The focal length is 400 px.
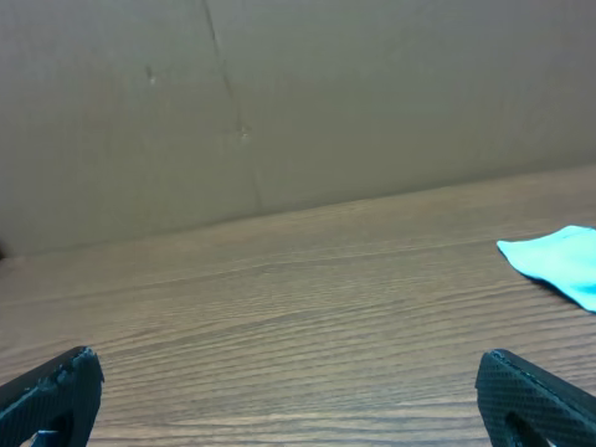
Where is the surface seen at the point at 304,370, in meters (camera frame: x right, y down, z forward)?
(0.006, 0.125, 0.342)

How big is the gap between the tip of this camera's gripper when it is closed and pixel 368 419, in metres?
0.23

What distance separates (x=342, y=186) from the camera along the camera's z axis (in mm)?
630

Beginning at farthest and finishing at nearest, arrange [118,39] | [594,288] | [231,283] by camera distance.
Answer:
[118,39] → [231,283] → [594,288]

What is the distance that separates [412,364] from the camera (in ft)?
1.07

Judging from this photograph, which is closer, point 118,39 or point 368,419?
point 368,419

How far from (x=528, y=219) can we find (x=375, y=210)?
19.3 centimetres

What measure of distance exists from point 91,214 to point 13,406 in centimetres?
66.4

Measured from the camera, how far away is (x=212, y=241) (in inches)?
23.83

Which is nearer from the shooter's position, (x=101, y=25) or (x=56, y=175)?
(x=101, y=25)

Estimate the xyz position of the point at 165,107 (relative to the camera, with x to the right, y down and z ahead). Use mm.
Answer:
(-190, -167, 571)

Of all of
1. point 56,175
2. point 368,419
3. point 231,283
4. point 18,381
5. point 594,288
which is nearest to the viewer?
point 18,381

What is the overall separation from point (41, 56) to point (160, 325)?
16.05 inches

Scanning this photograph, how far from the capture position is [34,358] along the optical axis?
1.407 ft

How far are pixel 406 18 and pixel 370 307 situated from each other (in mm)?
373

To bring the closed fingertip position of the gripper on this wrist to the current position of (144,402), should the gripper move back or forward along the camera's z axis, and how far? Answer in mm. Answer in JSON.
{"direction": "forward", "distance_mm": 248}

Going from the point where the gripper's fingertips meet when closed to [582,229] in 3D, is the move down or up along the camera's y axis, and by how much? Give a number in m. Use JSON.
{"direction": "up", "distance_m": 0.029}

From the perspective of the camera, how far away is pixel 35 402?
0.07 metres

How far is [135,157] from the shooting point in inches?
23.89

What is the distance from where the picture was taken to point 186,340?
1.336 feet

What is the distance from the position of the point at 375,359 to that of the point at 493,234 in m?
0.23

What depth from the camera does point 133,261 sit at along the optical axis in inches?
23.50

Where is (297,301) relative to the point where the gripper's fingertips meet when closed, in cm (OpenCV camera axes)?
(0.2, 4.9, 33.7)

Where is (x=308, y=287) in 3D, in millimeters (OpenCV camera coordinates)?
(12, 71, 449)

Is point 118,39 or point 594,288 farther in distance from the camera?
point 118,39

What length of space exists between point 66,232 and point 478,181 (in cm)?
67.5

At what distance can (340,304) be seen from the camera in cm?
41.1
